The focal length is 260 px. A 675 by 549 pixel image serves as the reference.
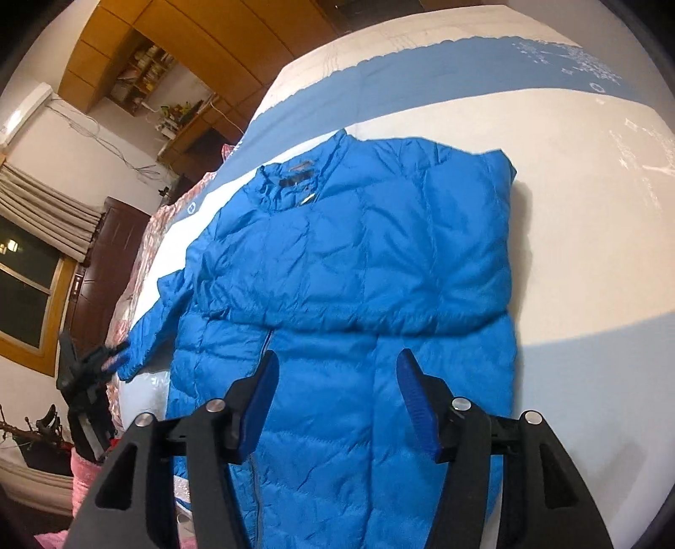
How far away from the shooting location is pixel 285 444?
19.4 centimetres

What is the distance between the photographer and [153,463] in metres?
0.046

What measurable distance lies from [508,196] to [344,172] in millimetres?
193

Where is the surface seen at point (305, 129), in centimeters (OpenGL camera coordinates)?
(-6.0, 30.4, -43.2)

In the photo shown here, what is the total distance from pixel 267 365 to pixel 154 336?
45.4 centimetres

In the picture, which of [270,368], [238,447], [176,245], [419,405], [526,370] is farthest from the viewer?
[176,245]

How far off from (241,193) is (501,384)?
17.25 inches

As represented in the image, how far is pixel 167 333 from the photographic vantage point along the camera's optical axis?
1.272 feet

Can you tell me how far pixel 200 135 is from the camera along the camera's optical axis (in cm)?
196.1

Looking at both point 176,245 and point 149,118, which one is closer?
point 176,245

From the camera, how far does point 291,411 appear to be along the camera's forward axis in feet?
0.665

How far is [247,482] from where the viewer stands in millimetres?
203

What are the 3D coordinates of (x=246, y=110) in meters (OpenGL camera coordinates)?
(-0.791, 1.548, -1.795)

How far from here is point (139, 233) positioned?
189.7cm

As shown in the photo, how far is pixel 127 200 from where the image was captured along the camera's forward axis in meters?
1.858

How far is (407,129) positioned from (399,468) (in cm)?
39.0

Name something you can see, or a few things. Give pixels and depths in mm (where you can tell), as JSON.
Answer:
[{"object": "collar", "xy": [295, 180], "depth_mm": 350}, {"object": "bed", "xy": [591, 178]}, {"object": "blue puffer jacket", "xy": [359, 262], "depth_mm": 240}]

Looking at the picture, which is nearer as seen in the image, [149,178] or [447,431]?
[447,431]
